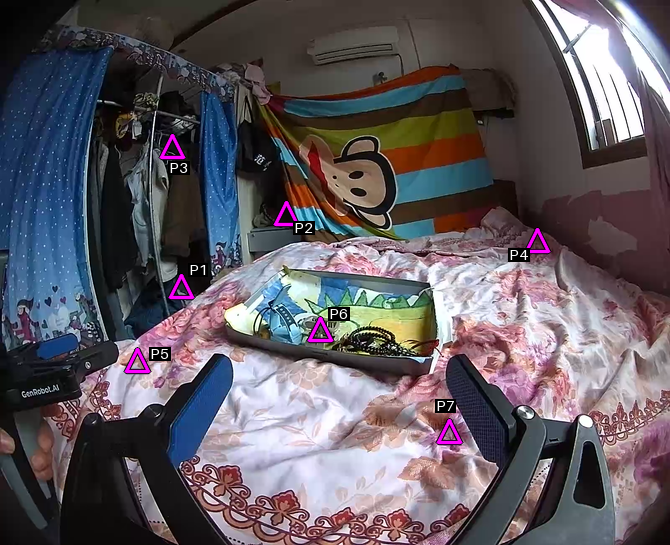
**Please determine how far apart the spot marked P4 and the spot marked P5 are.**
roughly 162.0 centimetres

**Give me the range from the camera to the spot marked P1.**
129.0 centimetres or so.

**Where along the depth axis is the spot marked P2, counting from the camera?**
That's 157.5 centimetres.

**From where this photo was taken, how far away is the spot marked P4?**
Looks like 104.6 centimetres.

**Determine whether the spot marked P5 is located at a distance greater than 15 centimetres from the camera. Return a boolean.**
true

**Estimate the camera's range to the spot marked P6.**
About 40.4 centimetres.

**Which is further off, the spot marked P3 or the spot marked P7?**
The spot marked P3, it's more distant.

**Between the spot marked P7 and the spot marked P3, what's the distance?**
roughly 156.9 centimetres

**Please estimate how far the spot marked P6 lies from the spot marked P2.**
Straight line: 131.2 centimetres.

